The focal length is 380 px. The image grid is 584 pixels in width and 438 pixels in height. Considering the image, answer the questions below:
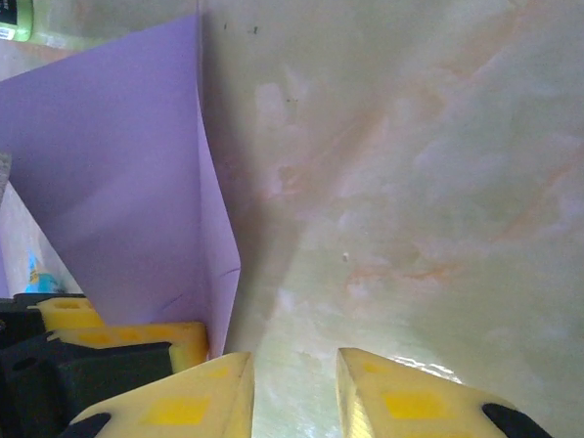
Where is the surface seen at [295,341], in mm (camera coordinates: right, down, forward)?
(1, 43, 133)

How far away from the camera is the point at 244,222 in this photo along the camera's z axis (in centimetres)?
14.3

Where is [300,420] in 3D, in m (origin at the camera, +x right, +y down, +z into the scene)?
(0.003, 0.073, 0.137)

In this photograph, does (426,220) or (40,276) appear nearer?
(426,220)

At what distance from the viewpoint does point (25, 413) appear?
0.11m

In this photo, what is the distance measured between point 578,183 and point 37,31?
35.7cm

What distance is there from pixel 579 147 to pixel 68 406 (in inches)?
5.71

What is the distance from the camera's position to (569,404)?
3.07 inches

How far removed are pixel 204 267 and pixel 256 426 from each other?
0.07 m

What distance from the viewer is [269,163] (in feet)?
0.42

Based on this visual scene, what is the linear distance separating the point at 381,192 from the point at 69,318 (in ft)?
0.42

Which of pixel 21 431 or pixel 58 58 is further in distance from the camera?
pixel 58 58

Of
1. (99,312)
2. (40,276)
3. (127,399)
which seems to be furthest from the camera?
(40,276)

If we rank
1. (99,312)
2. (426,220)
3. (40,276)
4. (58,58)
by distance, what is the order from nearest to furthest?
(426,220) → (99,312) → (58,58) → (40,276)

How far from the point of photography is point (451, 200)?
8.9 centimetres

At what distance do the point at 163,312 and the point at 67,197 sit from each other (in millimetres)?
59

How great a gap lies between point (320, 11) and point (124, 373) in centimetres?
12.5

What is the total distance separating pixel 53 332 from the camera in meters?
0.13

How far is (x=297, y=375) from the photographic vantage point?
0.13m

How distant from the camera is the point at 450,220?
90mm

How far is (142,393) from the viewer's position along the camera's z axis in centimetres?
7.0

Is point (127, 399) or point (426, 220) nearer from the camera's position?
point (127, 399)

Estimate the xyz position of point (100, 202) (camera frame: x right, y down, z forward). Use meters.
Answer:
(-0.072, -0.006, 0.142)
